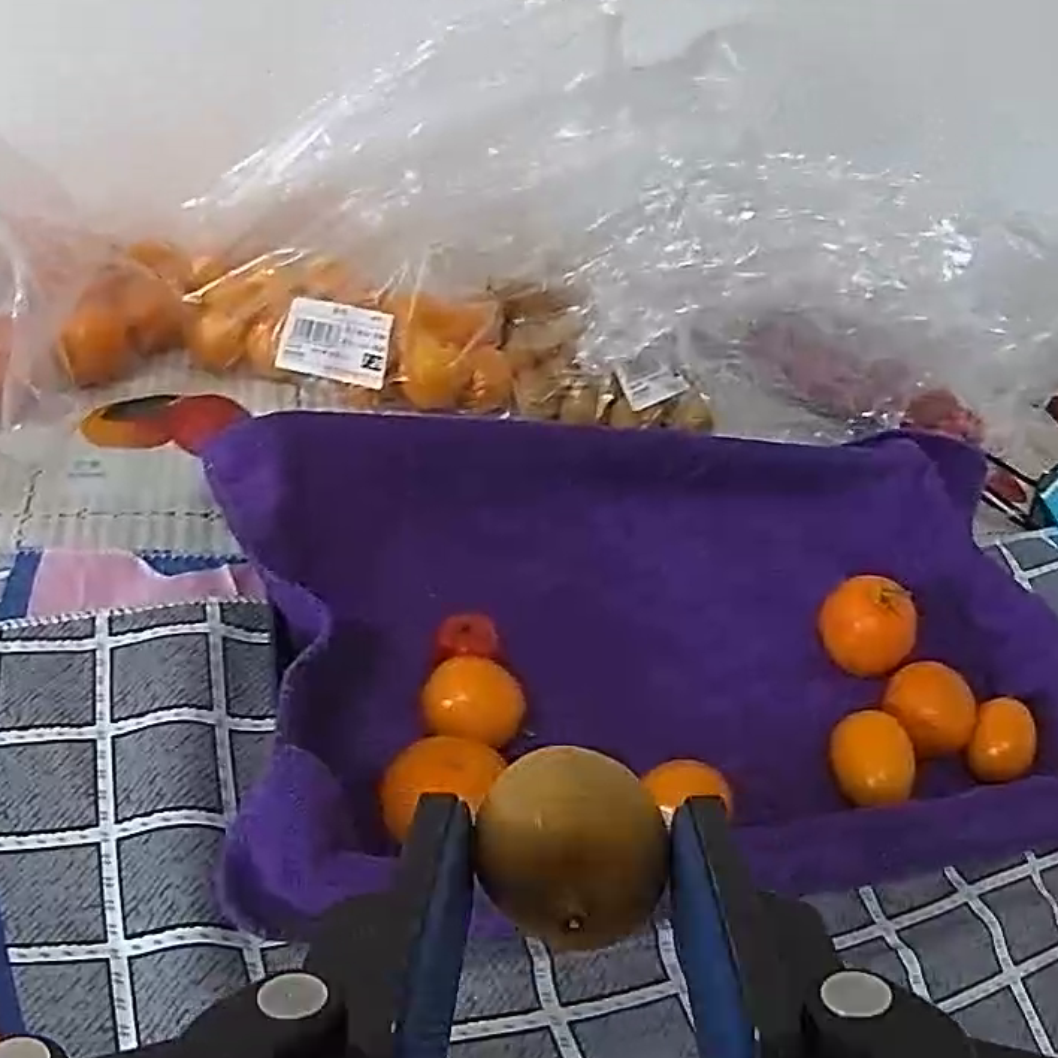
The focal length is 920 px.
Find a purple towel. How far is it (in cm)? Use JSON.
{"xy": [655, 579], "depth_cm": 39.3}
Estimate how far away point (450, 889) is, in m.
0.100
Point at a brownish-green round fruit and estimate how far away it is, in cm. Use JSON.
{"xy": [571, 834], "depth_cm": 11.0}
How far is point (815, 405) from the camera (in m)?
0.492
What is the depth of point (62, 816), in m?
0.246
